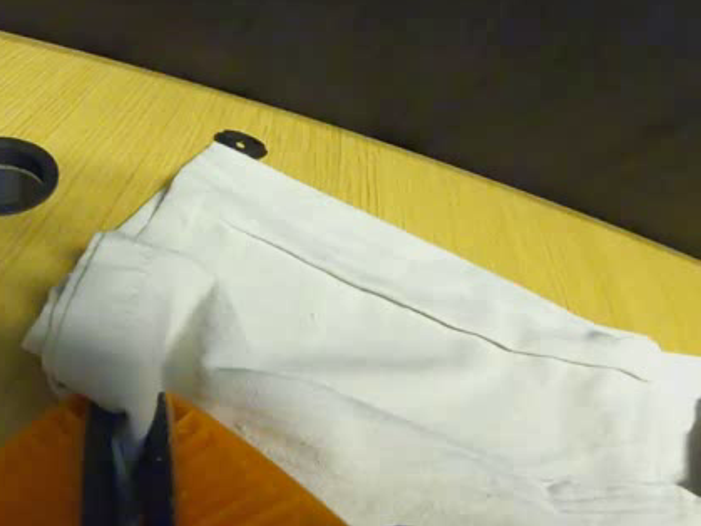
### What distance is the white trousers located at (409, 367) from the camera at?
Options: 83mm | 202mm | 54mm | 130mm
202mm

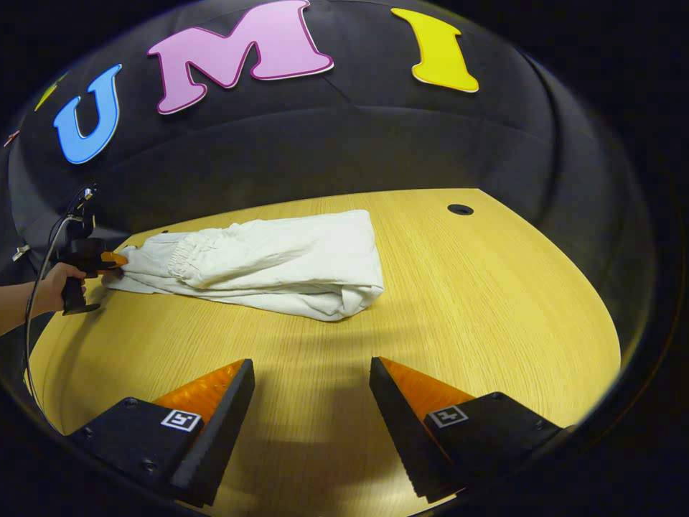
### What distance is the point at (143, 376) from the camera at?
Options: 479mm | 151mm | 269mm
151mm

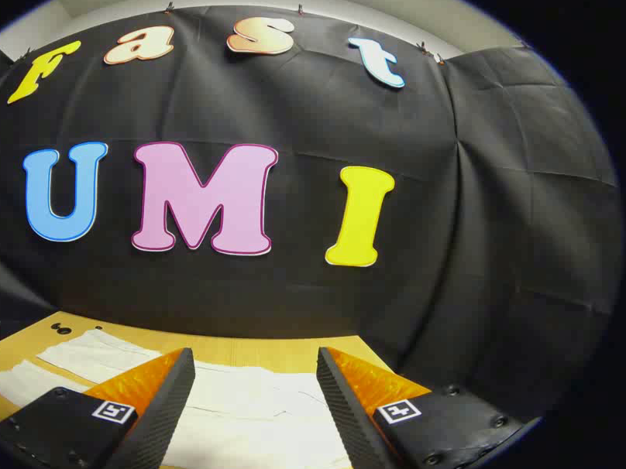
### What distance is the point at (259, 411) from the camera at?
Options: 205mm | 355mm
355mm

